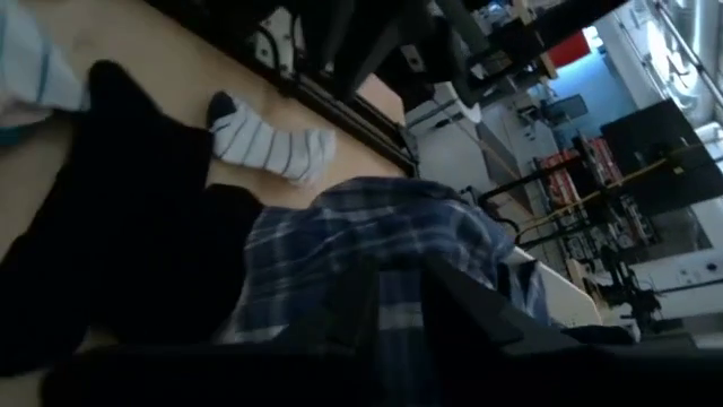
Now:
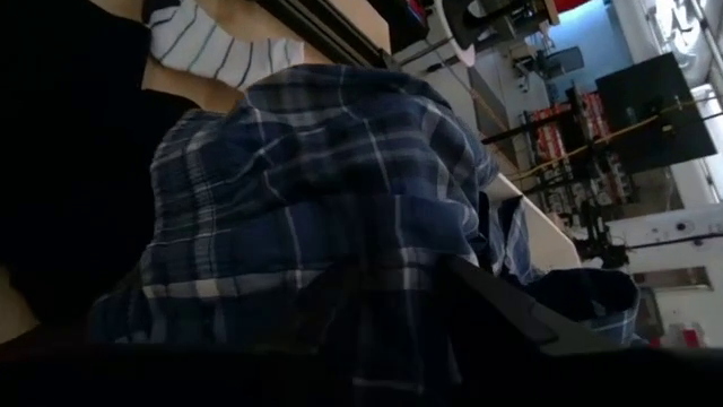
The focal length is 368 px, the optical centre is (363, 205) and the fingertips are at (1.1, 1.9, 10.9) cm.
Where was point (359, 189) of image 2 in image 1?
[402, 268]
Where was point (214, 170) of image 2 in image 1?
[293, 251]
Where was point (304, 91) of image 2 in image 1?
[361, 195]
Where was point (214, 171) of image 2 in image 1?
[293, 252]
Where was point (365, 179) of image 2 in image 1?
[407, 261]
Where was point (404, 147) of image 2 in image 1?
[437, 239]
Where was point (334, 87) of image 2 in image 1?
[383, 193]
